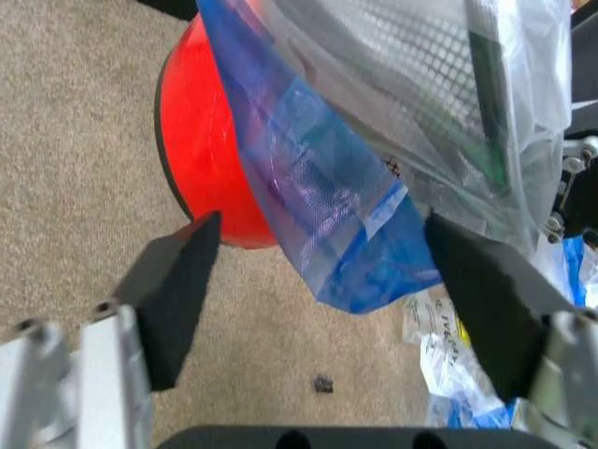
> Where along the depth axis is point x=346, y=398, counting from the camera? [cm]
Approx. 51.5 cm
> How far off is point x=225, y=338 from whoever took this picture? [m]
Approx. 0.419 m
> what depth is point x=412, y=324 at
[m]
Approx. 0.620 m
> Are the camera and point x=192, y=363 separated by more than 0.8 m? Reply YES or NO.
NO
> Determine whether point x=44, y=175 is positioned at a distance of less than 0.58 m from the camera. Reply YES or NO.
YES
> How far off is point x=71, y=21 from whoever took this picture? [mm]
Approx. 403 mm
